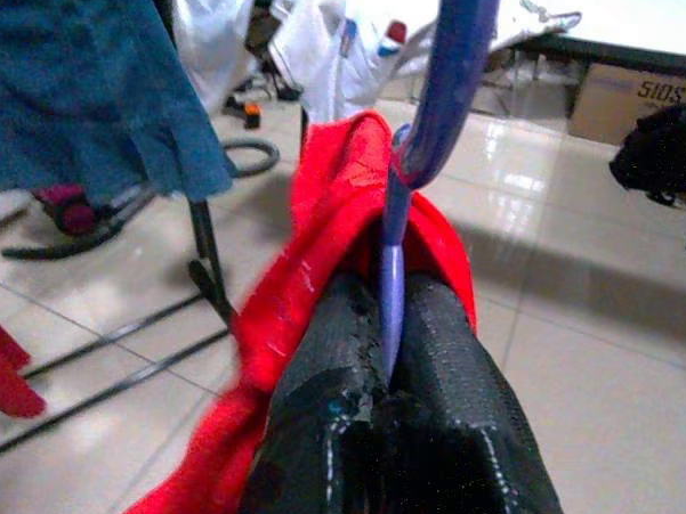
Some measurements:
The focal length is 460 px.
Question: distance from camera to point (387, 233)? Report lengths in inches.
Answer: 2.9 in.

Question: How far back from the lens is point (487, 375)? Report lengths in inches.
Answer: 2.4 in, roughly.

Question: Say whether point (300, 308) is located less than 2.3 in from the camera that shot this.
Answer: no

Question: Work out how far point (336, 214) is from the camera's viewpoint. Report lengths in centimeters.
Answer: 8.1 cm, roughly.

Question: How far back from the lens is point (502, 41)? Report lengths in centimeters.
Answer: About 58.3 cm.

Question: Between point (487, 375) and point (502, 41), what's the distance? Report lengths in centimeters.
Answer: Just about 62.6 cm.

